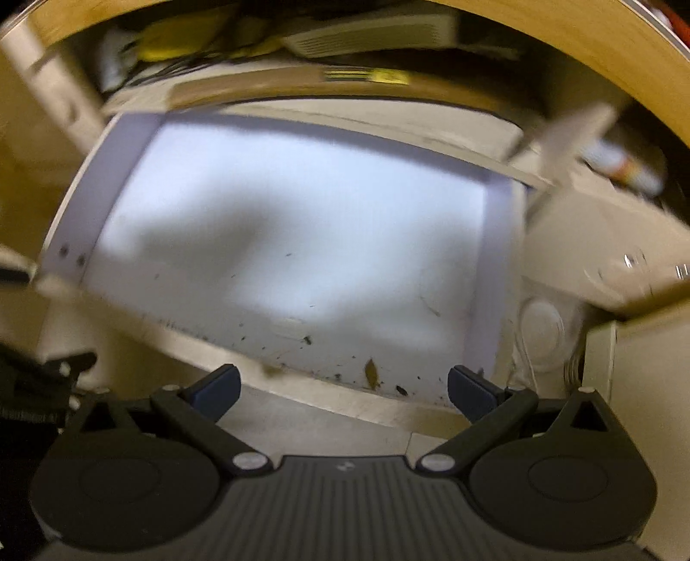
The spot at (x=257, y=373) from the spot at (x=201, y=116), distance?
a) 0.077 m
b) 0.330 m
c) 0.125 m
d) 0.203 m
b) 0.330 m
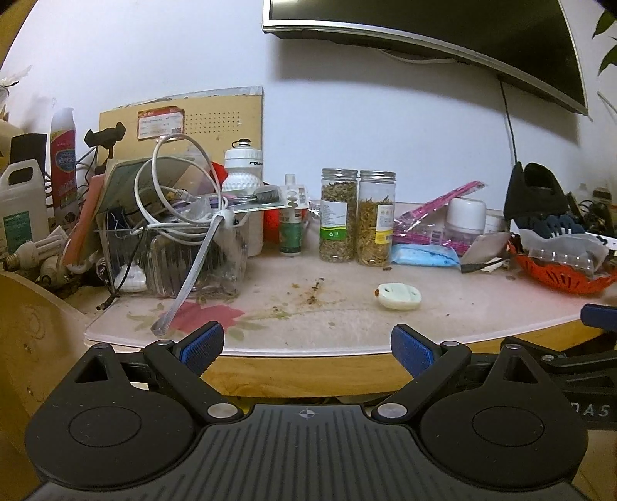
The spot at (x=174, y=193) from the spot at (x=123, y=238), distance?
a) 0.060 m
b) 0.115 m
b) 0.115 m
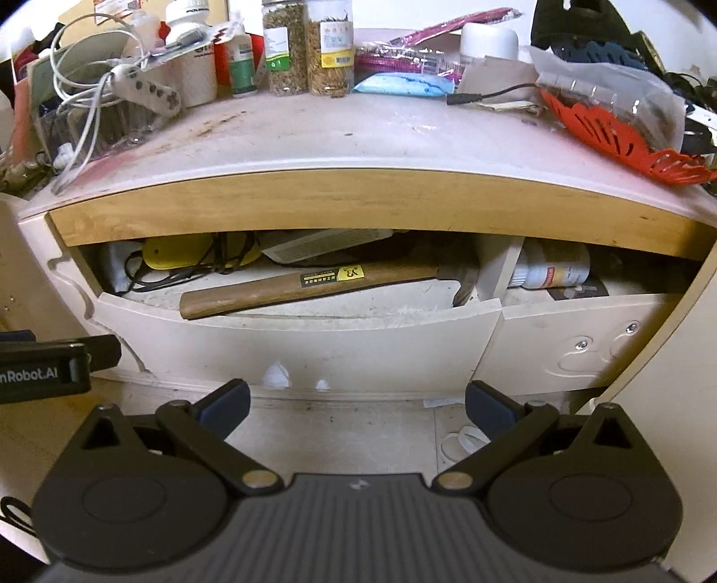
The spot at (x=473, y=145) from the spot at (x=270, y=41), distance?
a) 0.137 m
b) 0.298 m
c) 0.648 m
b) 0.298 m
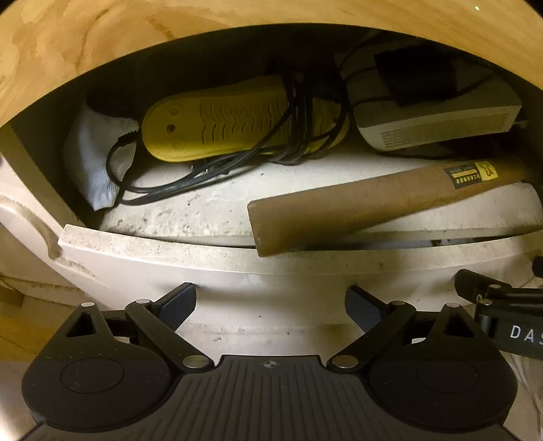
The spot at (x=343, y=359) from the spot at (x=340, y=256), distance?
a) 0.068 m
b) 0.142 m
a) 0.068 m
